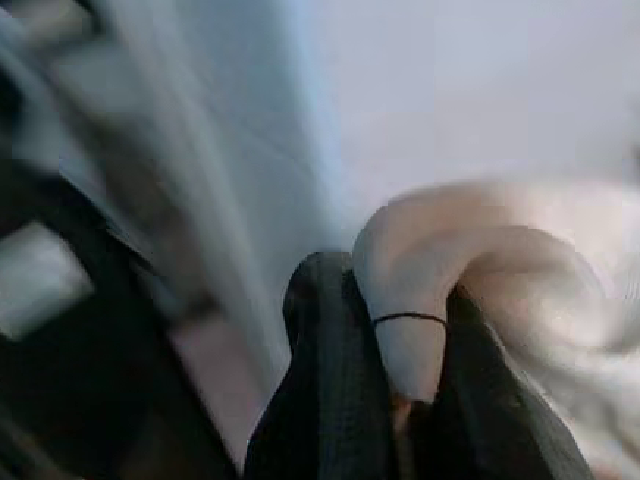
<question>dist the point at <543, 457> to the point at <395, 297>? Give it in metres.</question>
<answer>0.023 m.</answer>
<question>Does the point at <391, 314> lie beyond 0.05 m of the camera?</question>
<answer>Yes.</answer>
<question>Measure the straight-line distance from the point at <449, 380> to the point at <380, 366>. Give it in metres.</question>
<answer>0.008 m.</answer>
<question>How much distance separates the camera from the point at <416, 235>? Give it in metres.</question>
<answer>0.077 m.</answer>
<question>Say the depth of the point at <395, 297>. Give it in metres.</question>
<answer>0.069 m.</answer>
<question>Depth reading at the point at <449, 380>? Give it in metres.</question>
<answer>0.062 m.</answer>
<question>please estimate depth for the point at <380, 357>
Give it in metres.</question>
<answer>0.066 m.</answer>
